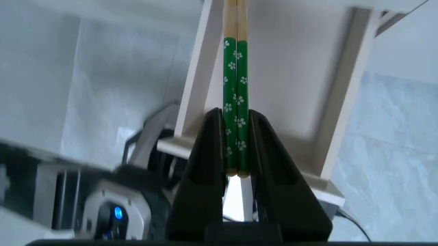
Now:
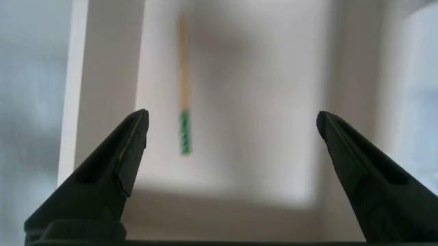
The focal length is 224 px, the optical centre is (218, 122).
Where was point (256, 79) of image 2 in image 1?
[295, 56]
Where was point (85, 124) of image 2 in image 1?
[200, 68]
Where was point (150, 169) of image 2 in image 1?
[220, 104]
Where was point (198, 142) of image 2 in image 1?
[252, 91]
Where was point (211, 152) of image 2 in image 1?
[259, 98]
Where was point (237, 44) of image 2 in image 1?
[286, 32]
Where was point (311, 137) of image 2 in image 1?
[324, 96]
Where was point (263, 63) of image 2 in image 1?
[301, 46]
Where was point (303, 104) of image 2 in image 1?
[322, 75]
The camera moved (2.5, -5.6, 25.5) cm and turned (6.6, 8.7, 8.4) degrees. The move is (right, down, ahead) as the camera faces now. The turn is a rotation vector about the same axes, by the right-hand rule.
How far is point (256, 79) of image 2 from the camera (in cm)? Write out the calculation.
In image 1: (295, 56)
Lens distortion: small
Without the rotation = (295, 56) rotated by (-6.6, -8.7, -8.4) degrees = (249, 78)
Disparity in x = 249 − 256 = -7 px, too small to triangulate
Depth by eye ≈ 36.2 cm
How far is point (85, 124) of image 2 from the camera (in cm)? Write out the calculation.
In image 1: (200, 68)
Lens distortion: small
Without the rotation = (200, 68) rotated by (-6.6, -8.7, -8.4) degrees = (160, 99)
Disparity in x = 160 − 85 = 75 px
Pixels from centre = 160 − 218 = -58 px
Depth = (focal length × move right − pixels from centre × move ahead) / disparity = (224 × 2.5 − (-58) × 25.5) / 75 = (560 − (-1479)) / 75 = 2039 / 75 = 27.2 cm
